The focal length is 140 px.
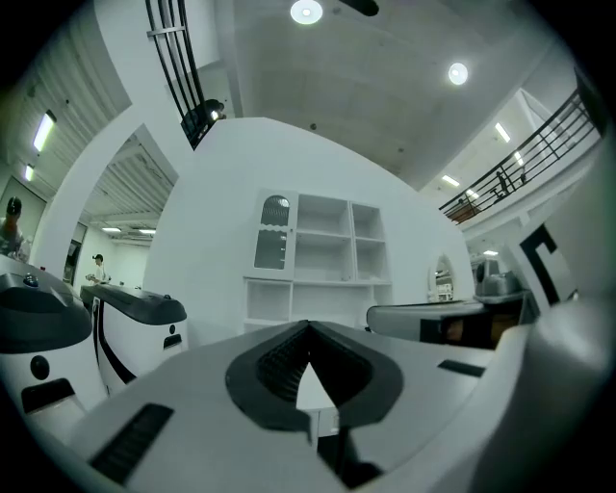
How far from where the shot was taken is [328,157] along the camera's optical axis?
1602mm

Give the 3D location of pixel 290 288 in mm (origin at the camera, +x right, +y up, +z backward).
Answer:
(-102, -234, -831)

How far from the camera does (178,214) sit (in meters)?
1.130

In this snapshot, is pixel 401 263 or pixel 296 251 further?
pixel 401 263

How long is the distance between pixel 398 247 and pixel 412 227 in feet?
1.274

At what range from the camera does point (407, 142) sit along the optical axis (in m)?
3.535

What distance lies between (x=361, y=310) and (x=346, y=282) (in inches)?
15.36

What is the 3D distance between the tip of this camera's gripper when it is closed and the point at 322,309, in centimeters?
103.7

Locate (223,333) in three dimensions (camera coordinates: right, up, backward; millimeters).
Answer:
(-618, -629, -896)

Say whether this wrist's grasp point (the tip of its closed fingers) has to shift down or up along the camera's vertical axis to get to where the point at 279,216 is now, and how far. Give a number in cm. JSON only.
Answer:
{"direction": "up", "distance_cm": 26.9}

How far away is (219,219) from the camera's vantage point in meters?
1.163

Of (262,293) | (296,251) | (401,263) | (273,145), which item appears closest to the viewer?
(262,293)

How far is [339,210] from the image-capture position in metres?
1.203

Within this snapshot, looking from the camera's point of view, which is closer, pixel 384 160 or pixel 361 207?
pixel 361 207

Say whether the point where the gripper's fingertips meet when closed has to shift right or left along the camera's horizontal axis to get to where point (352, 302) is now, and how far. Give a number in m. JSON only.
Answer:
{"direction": "right", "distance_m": 0.355}

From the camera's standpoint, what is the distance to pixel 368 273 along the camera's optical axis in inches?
45.59

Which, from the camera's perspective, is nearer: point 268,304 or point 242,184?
point 268,304

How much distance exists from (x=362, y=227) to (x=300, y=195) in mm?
626

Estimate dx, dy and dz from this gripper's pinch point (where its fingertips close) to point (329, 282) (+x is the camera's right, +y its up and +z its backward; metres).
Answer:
(0.133, -0.164, -0.798)

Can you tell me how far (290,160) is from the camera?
1492mm

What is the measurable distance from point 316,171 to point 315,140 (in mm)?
674

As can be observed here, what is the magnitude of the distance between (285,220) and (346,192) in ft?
2.800

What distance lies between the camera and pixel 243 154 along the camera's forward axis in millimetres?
1450

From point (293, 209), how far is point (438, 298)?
1.676 metres

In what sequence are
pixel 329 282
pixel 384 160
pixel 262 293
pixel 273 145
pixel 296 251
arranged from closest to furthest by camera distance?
1. pixel 329 282
2. pixel 262 293
3. pixel 296 251
4. pixel 273 145
5. pixel 384 160

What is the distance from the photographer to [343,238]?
1.004m

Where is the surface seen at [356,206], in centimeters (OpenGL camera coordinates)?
(39.6, 34.1, -111.4)
